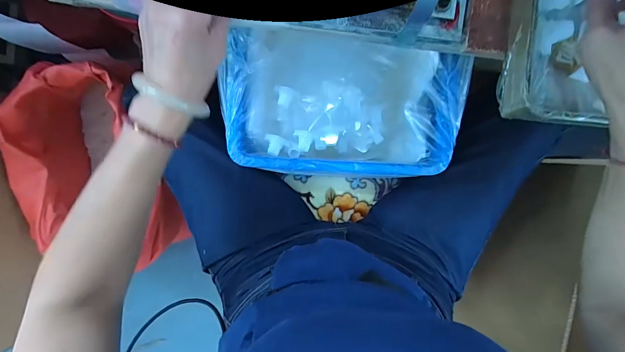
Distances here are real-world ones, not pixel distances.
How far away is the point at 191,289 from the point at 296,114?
0.694 m

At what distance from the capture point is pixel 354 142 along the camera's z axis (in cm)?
61.1

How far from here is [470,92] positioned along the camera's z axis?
20.37 inches

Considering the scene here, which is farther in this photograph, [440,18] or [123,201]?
[440,18]

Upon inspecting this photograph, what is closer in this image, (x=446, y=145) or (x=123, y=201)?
(x=123, y=201)

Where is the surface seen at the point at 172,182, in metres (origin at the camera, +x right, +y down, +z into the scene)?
(-0.228, 0.010, 0.528)

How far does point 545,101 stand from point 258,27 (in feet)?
1.378

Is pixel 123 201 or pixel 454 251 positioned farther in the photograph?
pixel 454 251

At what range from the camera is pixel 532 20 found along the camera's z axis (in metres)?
0.317

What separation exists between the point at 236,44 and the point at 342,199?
12.22 inches

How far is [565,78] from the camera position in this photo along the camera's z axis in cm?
34.9

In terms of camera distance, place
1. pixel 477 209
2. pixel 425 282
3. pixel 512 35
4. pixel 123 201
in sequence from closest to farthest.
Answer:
1. pixel 123 201
2. pixel 512 35
3. pixel 425 282
4. pixel 477 209

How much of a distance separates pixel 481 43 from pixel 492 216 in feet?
0.866

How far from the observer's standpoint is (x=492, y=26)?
370 millimetres

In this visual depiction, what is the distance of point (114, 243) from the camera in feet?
0.951

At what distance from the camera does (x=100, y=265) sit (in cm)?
28.1

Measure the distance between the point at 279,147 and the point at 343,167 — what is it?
108 mm

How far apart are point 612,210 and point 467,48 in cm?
21.6

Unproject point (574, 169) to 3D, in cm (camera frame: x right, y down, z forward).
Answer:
(43.8, -1.0, 54.4)

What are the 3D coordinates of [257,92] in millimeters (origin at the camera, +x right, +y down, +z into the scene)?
(-90, -137, 531)

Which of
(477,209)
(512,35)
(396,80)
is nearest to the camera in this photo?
(512,35)

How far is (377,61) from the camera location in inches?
22.63

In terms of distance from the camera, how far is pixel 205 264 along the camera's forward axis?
0.531 metres
